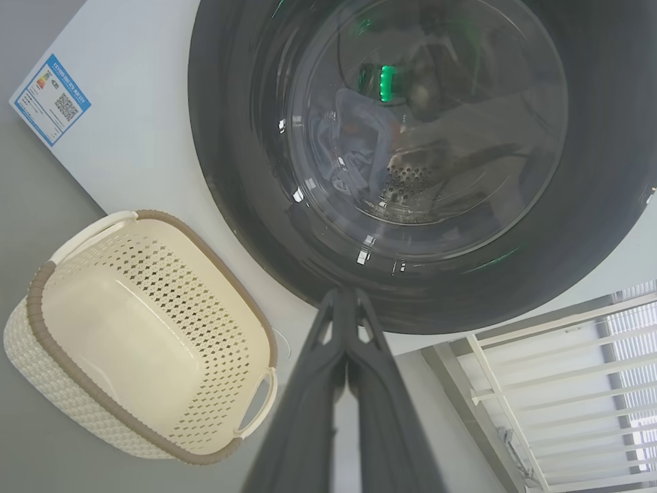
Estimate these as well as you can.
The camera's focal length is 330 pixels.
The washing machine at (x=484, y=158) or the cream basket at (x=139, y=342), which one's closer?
The washing machine.
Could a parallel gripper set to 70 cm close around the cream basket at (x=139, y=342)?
Yes.
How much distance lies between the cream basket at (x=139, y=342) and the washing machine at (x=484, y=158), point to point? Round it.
About 22 in.
